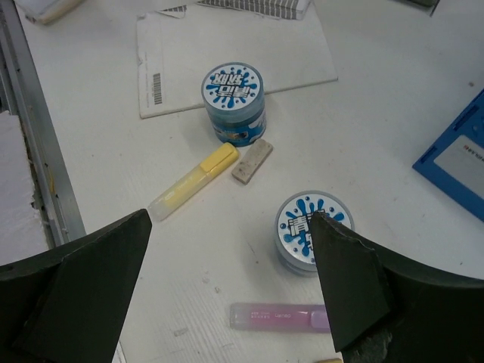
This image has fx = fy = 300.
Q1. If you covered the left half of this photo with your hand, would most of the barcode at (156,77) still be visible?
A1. no

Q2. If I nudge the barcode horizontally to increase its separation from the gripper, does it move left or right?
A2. left

